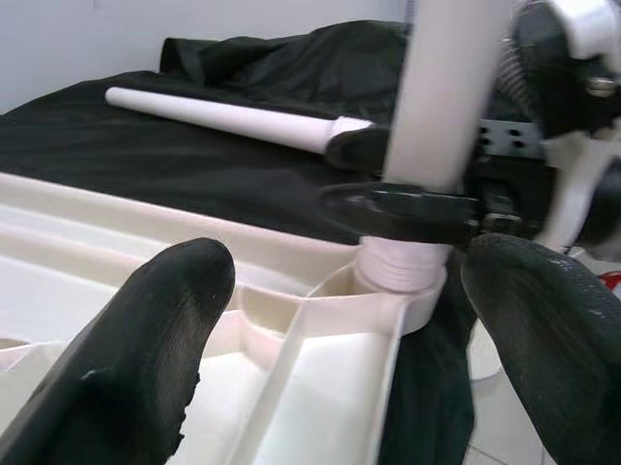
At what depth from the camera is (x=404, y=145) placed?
0.589ft

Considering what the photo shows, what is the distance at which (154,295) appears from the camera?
0.07 metres

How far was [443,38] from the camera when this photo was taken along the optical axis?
15.2 cm

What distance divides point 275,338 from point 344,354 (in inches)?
1.47

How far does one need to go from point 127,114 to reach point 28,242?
28.6cm

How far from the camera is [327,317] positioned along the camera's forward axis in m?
0.21

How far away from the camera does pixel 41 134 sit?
44.2cm

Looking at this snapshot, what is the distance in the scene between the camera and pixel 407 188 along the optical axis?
0.18 m

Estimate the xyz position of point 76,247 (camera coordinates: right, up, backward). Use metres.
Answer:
(-0.153, -0.013, -0.248)

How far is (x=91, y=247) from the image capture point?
24.9 cm

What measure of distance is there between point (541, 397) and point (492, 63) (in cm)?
13.0

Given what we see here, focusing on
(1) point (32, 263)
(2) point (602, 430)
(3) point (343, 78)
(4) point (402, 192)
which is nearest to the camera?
(2) point (602, 430)

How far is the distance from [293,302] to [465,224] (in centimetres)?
9.5

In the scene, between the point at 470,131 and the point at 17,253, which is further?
the point at 17,253

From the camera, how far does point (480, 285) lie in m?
0.09

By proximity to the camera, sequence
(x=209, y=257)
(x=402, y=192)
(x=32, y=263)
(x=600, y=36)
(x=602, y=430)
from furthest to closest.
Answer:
(x=32, y=263)
(x=402, y=192)
(x=600, y=36)
(x=209, y=257)
(x=602, y=430)

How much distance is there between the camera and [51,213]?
0.29 metres

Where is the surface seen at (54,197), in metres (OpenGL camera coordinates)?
(-0.196, 0.023, -0.292)

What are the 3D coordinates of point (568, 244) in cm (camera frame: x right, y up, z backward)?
(11.3, -0.8, -17.7)

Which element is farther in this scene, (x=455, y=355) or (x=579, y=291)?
(x=455, y=355)

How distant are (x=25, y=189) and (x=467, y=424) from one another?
0.34 m

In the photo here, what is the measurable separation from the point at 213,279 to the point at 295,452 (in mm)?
110

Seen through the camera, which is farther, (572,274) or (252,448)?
(252,448)
